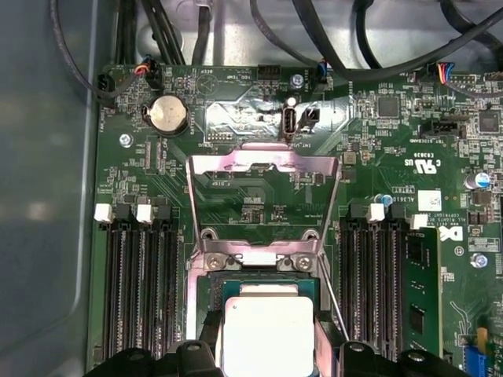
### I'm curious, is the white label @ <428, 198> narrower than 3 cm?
yes

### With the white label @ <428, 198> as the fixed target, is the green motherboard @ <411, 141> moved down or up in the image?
down

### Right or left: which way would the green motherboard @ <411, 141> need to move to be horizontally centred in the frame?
left

